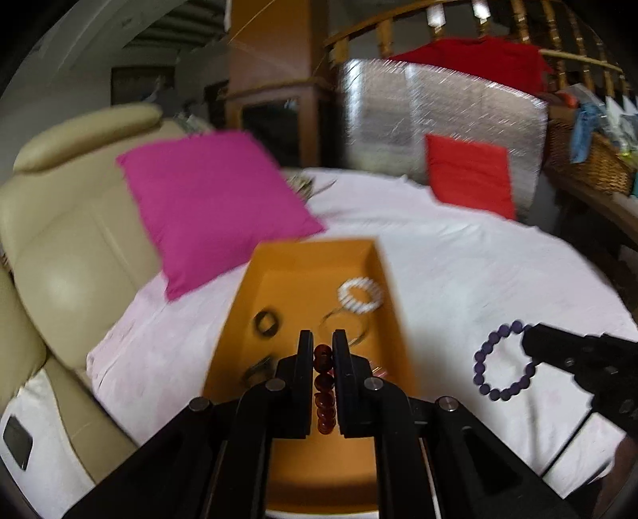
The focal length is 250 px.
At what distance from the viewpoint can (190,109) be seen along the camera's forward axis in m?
3.359

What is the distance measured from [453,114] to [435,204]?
0.558 meters

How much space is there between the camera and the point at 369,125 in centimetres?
96.0

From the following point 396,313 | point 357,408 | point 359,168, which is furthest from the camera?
point 359,168

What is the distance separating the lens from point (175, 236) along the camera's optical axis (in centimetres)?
38.4

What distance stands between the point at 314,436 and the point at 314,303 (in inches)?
7.82

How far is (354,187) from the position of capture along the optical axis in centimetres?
70.0

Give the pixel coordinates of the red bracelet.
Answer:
[323, 385]

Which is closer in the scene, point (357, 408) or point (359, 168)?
point (357, 408)

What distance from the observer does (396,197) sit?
682 millimetres

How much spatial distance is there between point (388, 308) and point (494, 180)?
2.976 ft

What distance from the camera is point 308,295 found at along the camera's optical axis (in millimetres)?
385

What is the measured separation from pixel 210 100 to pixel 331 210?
16.833 ft

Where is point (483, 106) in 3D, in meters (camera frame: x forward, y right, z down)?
(0.707, 0.734, -0.746)

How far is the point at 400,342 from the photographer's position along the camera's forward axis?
241mm

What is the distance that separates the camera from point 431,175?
858mm

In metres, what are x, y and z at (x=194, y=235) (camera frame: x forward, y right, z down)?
(0.400, -0.226, -0.070)

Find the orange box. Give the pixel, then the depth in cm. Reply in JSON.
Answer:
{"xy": [307, 276], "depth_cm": 42.7}

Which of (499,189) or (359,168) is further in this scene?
(359,168)
